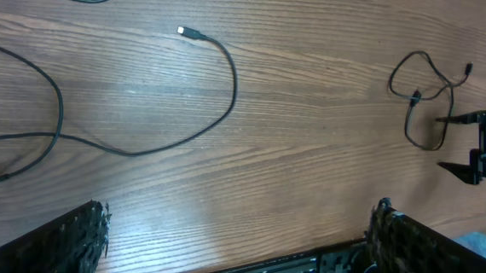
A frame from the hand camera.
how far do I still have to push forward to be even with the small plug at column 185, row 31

about 339 millimetres

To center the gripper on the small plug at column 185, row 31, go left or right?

left

